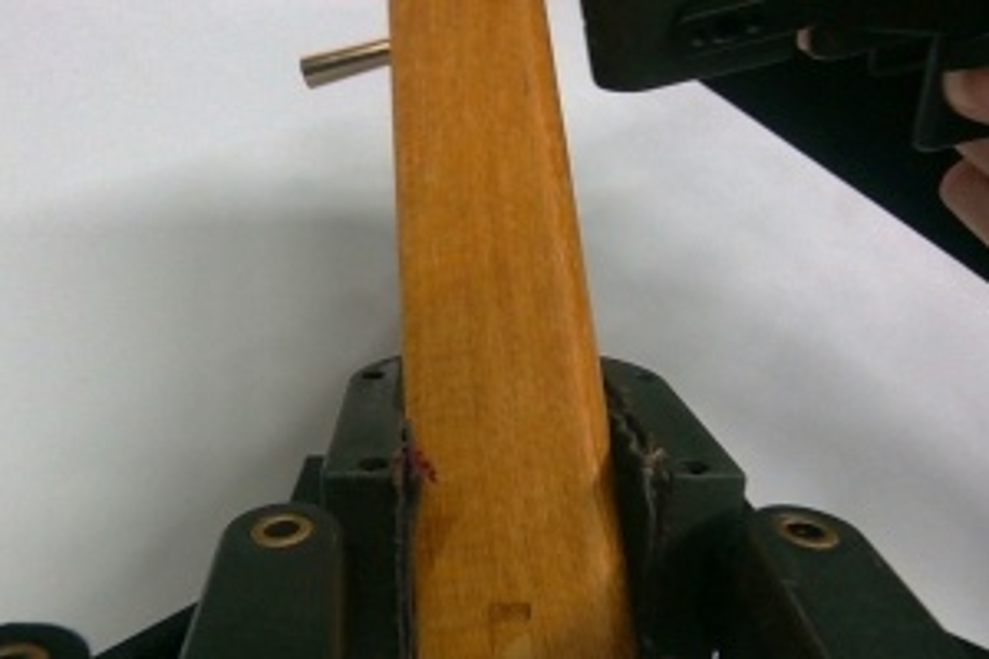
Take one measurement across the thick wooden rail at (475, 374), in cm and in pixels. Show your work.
Real span ~ 2.4 cm
Opposite edges: (404, 383), (597, 360)
Span in pixels = sqrt((597 - 404)**2 + (383 - 360)**2) = 194 px
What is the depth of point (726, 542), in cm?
7.7
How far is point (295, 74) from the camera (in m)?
0.297
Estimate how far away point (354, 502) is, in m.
0.078
